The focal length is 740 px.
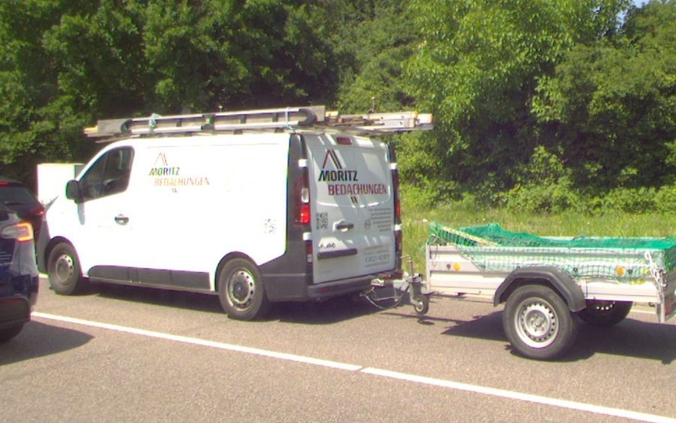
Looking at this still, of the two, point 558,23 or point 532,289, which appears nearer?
point 532,289

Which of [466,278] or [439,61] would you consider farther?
[439,61]

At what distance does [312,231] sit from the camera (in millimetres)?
7503

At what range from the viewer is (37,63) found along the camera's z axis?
27.5m

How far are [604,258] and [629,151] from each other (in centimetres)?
1278

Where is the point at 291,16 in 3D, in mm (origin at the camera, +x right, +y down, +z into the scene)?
(-1502, -6248, 24627)

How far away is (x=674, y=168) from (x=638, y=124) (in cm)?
158

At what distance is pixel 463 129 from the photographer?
2104 cm

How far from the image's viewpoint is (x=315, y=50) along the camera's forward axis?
25435 millimetres

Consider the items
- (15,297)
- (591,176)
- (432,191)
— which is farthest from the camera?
(432,191)

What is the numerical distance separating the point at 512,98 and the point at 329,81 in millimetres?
9010

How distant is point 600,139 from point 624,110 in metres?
1.10

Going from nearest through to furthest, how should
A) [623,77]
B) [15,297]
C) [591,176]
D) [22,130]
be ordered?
[15,297] → [623,77] → [591,176] → [22,130]

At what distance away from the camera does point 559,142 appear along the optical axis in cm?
1893

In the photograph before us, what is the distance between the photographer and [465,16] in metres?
18.1

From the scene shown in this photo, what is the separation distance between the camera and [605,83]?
56.0ft

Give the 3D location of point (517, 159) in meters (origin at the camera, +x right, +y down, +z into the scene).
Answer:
(4.88, -1.34, 19.55)

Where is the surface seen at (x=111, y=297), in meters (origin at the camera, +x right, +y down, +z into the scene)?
(-2.70, 1.00, 9.42)

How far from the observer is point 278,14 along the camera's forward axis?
2652 cm

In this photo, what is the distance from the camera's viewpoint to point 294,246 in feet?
24.4

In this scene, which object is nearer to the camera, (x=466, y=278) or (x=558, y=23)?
(x=466, y=278)

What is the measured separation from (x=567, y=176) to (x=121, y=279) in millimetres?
12520

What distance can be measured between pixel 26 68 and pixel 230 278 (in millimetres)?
22451
